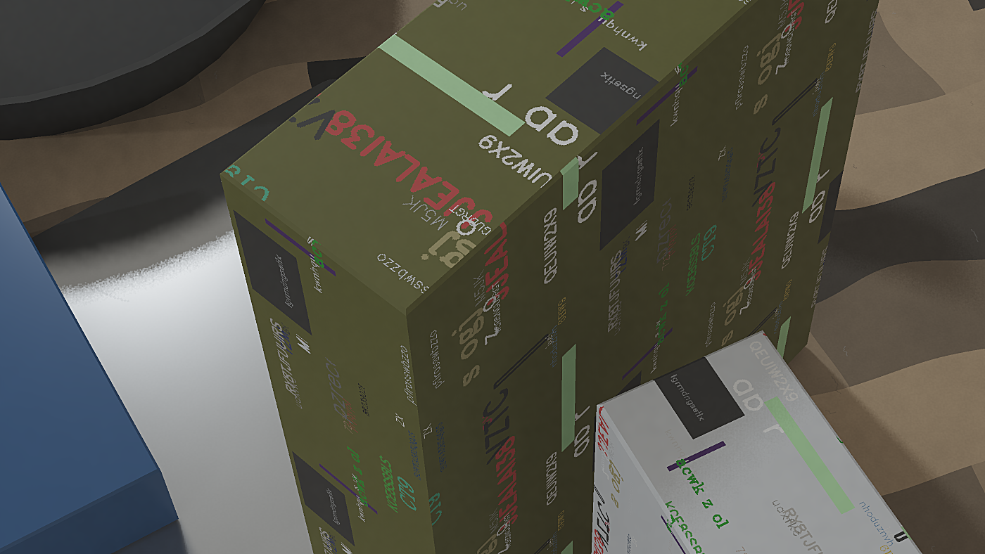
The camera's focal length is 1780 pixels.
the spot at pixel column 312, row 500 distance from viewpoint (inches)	18.6
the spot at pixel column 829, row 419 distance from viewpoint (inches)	22.1
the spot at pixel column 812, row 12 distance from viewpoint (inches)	16.4
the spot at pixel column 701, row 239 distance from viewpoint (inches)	17.6
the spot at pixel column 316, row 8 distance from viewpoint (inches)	26.4
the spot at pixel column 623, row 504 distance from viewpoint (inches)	14.7
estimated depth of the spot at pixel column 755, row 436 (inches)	14.1
